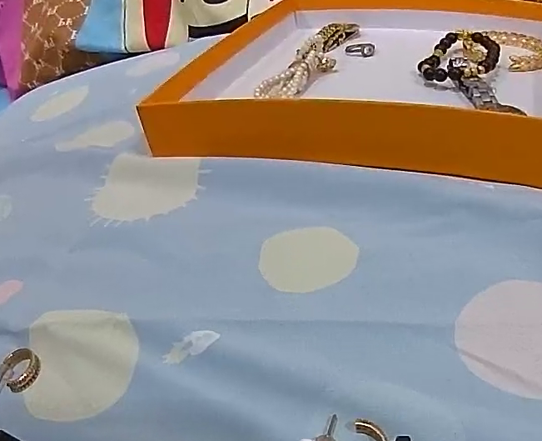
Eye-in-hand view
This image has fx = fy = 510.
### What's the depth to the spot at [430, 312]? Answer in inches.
5.9 in

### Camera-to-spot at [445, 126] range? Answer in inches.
7.5 in

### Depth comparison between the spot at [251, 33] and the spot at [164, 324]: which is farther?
The spot at [251, 33]

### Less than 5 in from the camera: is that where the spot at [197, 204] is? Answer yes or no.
No

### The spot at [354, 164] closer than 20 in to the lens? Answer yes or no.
Yes

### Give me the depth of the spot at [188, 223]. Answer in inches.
8.4 in

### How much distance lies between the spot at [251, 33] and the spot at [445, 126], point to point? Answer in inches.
7.7 in

